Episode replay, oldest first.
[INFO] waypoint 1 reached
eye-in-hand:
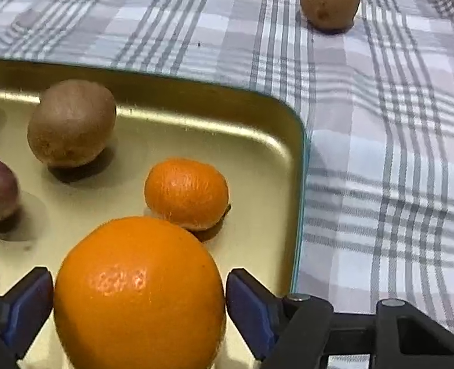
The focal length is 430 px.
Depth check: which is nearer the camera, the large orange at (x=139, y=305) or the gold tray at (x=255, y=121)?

It looks like the large orange is nearer.

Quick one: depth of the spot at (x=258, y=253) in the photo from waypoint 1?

Looks like 23.2 cm.

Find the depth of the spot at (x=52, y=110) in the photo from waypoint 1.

23.5 cm from the camera.

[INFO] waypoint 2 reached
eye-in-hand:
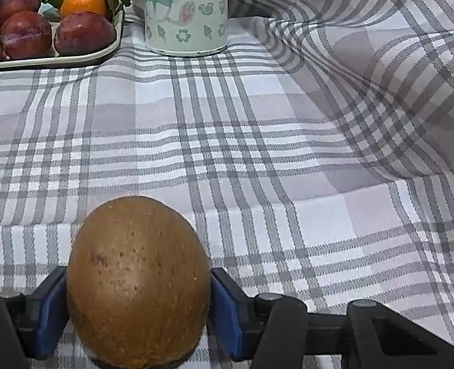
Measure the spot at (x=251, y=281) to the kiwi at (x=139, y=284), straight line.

I'd say 7.8 cm.

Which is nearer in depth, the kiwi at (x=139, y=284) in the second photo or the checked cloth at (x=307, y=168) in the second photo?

The kiwi is the nearer one.

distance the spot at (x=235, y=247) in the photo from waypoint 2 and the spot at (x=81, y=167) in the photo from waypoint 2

Straight line: 9.4 cm.

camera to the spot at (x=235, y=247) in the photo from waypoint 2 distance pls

It's 19.0 cm away.

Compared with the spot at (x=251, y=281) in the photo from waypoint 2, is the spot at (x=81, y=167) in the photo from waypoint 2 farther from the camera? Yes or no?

Yes.

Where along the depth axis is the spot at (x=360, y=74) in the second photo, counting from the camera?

23.2 cm, roughly.

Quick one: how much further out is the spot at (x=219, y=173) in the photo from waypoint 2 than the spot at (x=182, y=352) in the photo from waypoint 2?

Depth difference is 10.3 cm.

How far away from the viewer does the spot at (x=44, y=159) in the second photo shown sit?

It's 22.2 cm away.

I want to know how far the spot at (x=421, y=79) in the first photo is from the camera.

Around 31.5 cm.

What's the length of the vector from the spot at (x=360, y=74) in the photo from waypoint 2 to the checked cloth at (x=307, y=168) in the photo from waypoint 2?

Best guess: 6.2 cm.

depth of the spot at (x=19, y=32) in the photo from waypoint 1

Its depth is about 32.7 cm.

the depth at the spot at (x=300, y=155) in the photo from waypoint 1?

Looks like 24.2 cm.

